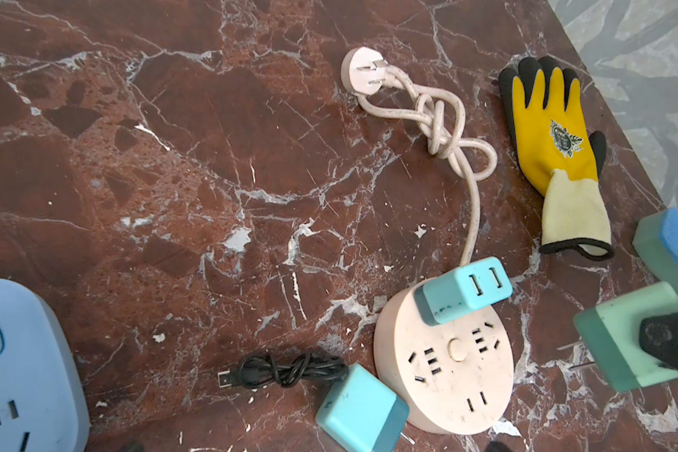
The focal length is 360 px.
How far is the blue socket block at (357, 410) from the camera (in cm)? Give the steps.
Actual size ≈ 4.9 cm
Edges: (331, 389), (396, 443)
Apparent size = √((396 - 331)² + (443 - 389)²) = 85 px
Distance from the camera = focal length × actual size / apparent size = 360 × 4.9 / 85 = 20.8 cm
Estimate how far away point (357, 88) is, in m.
0.31
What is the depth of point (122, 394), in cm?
20.0
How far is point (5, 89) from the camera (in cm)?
23.0
